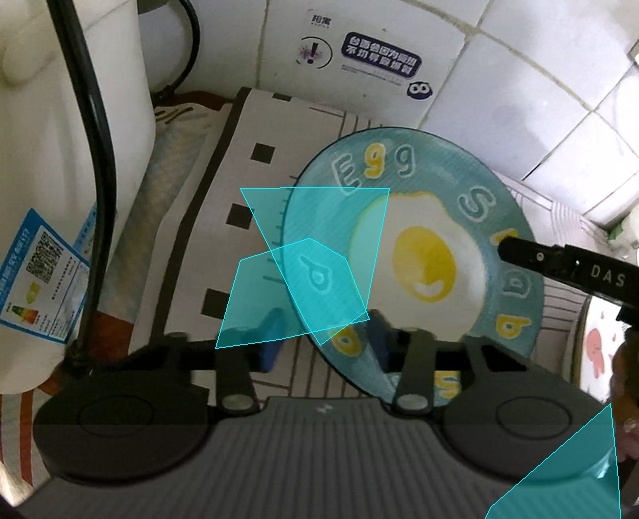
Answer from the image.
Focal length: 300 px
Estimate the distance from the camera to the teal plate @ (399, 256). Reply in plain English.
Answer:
Roughly 199 millimetres.
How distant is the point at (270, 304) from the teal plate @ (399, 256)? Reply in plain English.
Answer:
roughly 91 millimetres
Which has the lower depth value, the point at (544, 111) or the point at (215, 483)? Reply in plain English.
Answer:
The point at (215, 483) is nearer the lens.
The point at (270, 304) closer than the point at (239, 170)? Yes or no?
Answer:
Yes
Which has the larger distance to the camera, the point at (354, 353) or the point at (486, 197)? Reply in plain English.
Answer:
The point at (486, 197) is deeper.
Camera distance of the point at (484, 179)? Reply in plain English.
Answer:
Looks like 203 millimetres.
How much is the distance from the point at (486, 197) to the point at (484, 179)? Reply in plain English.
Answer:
Close to 14 millimetres.
